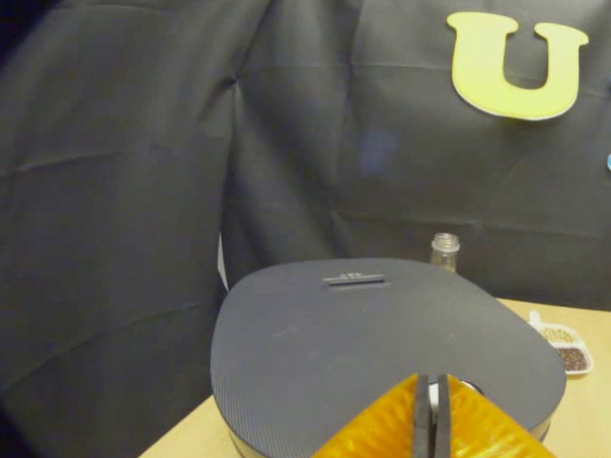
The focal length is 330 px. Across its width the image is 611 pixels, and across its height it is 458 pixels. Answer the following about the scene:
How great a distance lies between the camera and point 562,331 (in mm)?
401

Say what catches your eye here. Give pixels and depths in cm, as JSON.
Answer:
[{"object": "wooden table", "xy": [606, 410], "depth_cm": 21.4}, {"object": "small bottle", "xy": [445, 248], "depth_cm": 38.1}]

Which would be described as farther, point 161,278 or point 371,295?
point 161,278

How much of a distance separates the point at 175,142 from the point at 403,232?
0.603 m

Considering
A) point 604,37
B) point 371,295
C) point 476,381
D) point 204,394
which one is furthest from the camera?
point 204,394

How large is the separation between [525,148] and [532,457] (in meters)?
0.670

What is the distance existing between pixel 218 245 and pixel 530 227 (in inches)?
30.80

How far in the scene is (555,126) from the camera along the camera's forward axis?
0.495m

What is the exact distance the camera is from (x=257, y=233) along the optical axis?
88.2 centimetres

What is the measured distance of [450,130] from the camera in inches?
23.96

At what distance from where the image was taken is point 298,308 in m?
0.235

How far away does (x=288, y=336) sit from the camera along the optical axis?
0.203 meters

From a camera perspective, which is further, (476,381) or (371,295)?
(371,295)

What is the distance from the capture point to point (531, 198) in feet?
1.776

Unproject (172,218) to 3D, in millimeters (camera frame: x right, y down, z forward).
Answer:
(-337, -31, 759)

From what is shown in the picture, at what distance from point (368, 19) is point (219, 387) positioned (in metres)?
0.886

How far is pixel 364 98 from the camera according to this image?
2.279ft

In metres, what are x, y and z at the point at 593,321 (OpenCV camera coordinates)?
(0.552, 0.219, 0.426)
